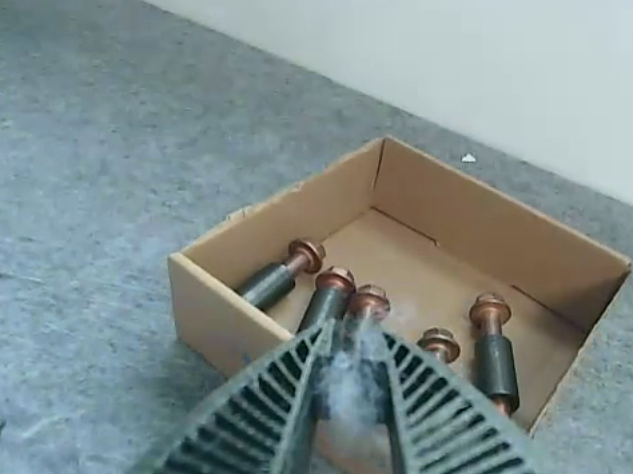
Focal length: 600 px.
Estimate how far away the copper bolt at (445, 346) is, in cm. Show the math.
Physical size: about 1.8 cm
Opposite edges: (425, 332), (457, 354)
Size in pixels = sqrt((457 - 425)^2 + (354 - 332)^2) = 39 px
Distance from the camera = focal length * physical size / size in pixels = 600 * 1.8 / 39 = 27.7 cm
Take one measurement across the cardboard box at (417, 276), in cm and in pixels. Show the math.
Physical size: about 20.0 cm
Opposite edges: (202, 237), (604, 310)
Size in pixels = sqrt((604 - 202)^2 + (310 - 237)^2) = 409 px
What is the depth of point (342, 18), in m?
0.483
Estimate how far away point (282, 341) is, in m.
0.221
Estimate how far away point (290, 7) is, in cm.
50.4
